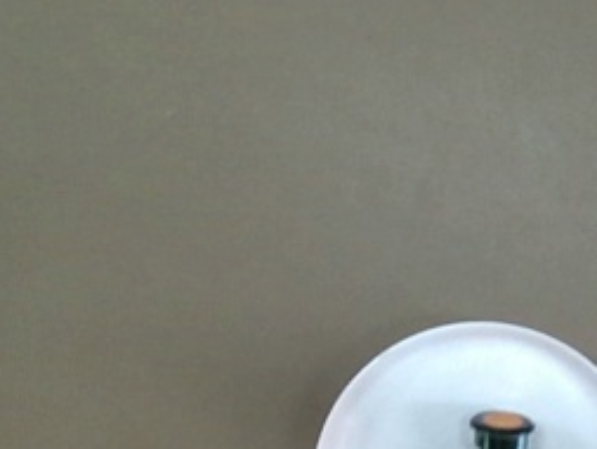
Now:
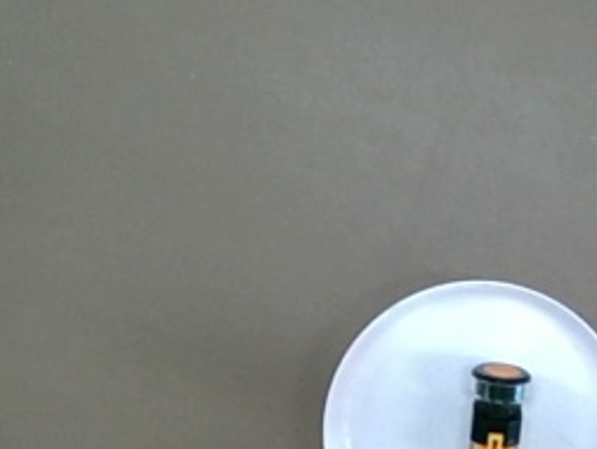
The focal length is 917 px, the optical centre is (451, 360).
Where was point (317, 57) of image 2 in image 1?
[299, 88]
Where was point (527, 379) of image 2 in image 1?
[531, 428]
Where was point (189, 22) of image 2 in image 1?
[165, 56]
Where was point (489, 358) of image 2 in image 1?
[489, 405]
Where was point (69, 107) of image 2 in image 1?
[42, 149]
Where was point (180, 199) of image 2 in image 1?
[158, 243]
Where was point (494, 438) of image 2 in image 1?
out of view
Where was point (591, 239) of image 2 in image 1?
out of view
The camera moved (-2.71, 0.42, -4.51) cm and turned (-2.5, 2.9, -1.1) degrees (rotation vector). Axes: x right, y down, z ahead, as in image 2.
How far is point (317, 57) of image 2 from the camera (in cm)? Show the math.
Same point in image 1: (299, 88)
Lens distortion: small
Corrected for the turn = (299, 88) rotated by (2.5, -2.9, 1.1) degrees = (254, 38)
Parallax in x = 254 - 317 = -63 px
Pixels from centre = 254 - 451 = -197 px
Depth = (focal length × move right - pixels from centre × move ahead) / parallax = (917 × (-2.71) - (-197) × (-4.51)) / (-63) = (-2485.07 - 888.47) / (-63) = -3373.54 / (-63) = 53.5 cm
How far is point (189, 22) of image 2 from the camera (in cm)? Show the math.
Same point in image 1: (165, 56)
Lens distortion: small
Corrected for the turn = (165, 56) rotated by (2.5, -2.9, 1.1) degrees = (115, -1)
Parallax in x = 115 - 189 = -74 px
Pixels from centre = 115 - 451 = -336 px
Depth = (focal length × move right - pixels from centre × move ahead) / parallax = (917 × (-2.71) - (-336) × (-4.51)) / (-74) = (-2485.07 - 1515.36) / (-74) = -4000.43 / (-74) = 54.1 cm
